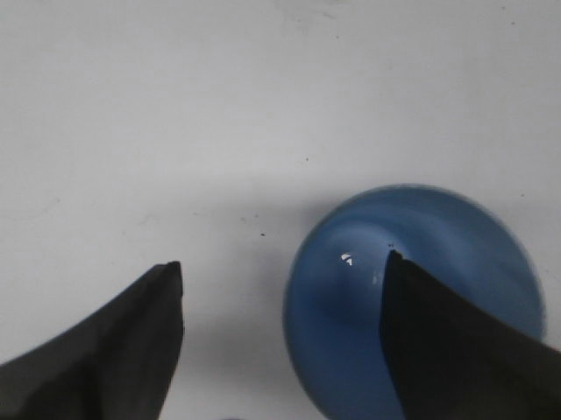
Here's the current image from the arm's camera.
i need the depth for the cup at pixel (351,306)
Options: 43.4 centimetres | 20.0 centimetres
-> 20.0 centimetres
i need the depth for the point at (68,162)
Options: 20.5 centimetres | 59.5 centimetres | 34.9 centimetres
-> 20.5 centimetres
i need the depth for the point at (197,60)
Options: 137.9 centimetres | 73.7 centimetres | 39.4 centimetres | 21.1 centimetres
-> 21.1 centimetres
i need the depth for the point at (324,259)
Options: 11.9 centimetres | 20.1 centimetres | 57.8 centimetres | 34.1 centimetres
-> 20.1 centimetres
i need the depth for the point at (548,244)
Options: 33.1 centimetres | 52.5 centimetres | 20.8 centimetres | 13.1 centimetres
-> 20.8 centimetres
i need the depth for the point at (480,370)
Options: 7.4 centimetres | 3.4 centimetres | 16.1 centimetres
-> 7.4 centimetres
